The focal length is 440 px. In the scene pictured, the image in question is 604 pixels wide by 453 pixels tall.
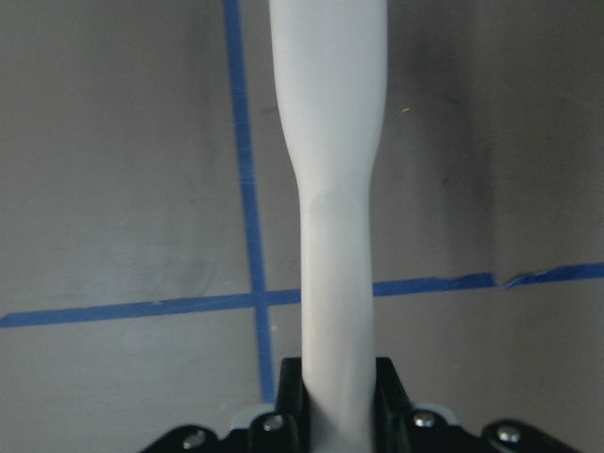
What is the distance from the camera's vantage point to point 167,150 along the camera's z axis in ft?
0.901

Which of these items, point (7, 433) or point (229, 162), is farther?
point (7, 433)

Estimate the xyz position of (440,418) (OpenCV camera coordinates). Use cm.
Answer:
(3.6, 5.0, 11.4)

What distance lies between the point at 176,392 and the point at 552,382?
0.255 m

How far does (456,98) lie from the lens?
0.265 metres

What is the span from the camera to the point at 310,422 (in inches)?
5.13

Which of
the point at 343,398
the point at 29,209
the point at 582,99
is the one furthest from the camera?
the point at 29,209

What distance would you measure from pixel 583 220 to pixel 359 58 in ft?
0.693

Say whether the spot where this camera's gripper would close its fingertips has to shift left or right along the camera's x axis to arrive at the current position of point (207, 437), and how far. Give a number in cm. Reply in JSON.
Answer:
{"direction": "left", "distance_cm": 3.6}

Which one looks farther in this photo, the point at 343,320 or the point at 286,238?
the point at 286,238

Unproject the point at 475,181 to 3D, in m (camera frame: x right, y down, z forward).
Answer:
(0.107, -0.029, 0.273)

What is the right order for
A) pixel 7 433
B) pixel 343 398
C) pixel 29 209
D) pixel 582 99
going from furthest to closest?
1. pixel 7 433
2. pixel 29 209
3. pixel 582 99
4. pixel 343 398

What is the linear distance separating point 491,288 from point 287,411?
0.206 metres

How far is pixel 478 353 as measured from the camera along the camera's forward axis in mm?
291

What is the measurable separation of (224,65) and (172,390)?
0.217 meters

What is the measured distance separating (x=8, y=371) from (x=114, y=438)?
3.43 inches

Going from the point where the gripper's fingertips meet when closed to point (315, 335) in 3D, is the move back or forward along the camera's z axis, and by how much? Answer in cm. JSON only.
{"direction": "back", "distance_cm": 2.5}

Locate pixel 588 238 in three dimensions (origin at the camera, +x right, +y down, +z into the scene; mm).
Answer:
(180, 7, 276)

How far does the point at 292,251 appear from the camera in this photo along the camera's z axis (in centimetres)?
28.3

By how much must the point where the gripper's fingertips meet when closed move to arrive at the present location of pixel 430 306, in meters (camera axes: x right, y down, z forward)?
(0.071, -0.007, 0.126)

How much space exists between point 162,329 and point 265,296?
7.4 centimetres

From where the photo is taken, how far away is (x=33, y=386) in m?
0.304

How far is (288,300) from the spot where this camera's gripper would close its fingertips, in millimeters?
130

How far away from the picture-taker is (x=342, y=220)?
0.467 feet

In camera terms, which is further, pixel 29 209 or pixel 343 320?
pixel 29 209

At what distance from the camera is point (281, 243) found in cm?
28.2

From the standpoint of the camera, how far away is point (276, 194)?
277mm
